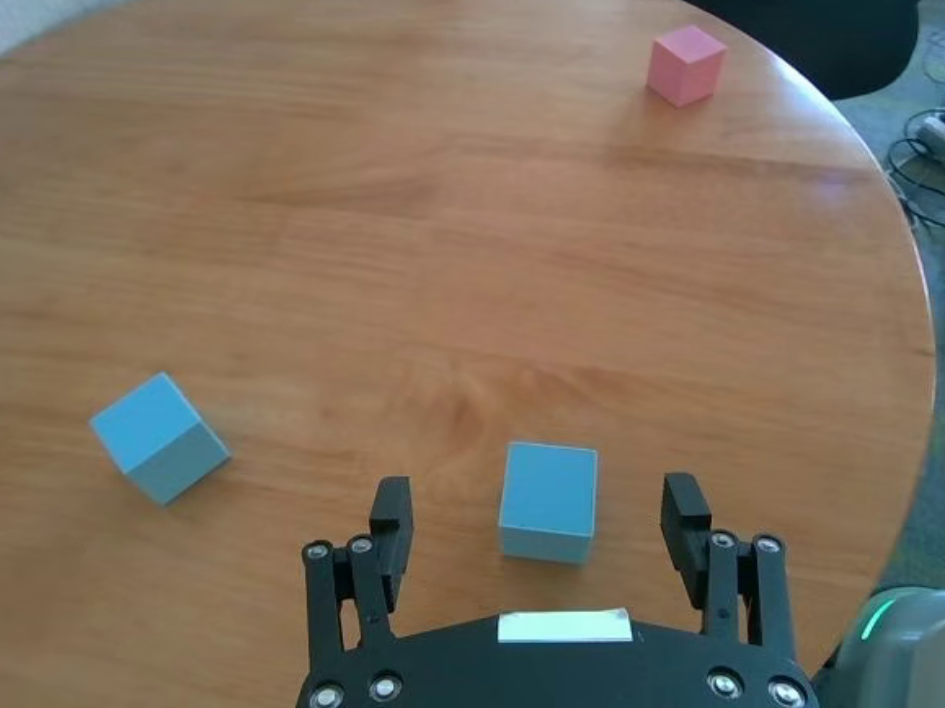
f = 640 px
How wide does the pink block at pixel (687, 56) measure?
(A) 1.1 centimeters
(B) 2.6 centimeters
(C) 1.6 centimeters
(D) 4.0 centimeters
D
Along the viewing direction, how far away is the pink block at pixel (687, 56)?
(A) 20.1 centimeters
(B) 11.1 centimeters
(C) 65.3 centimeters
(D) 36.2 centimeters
D
